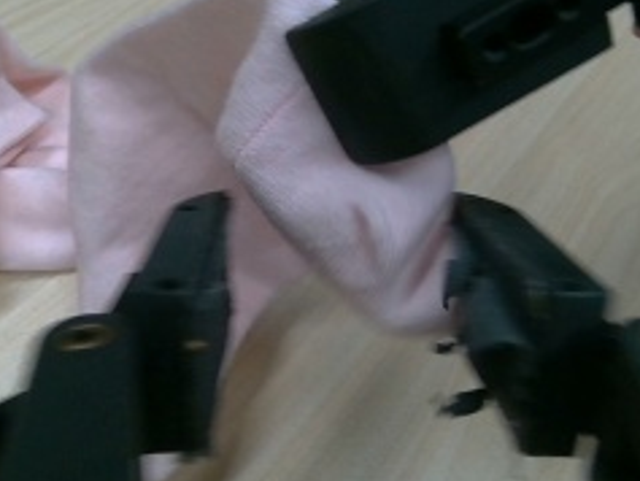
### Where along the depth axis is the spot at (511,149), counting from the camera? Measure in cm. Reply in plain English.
In camera coordinates, the spot at (511,149) has a depth of 23.9 centimeters.

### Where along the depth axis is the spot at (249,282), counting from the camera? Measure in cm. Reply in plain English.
In camera coordinates, the spot at (249,282) has a depth of 15.5 centimeters.

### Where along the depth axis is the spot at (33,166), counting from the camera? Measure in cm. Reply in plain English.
In camera coordinates, the spot at (33,166) has a depth of 17.8 centimeters.

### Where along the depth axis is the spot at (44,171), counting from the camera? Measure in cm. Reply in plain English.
In camera coordinates, the spot at (44,171) has a depth of 16.9 centimeters.

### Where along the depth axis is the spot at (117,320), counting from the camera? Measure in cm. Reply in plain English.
In camera coordinates, the spot at (117,320) has a depth of 7.2 centimeters.

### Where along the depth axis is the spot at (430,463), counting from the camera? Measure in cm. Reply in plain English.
In camera coordinates, the spot at (430,463) has a depth of 16.4 centimeters.

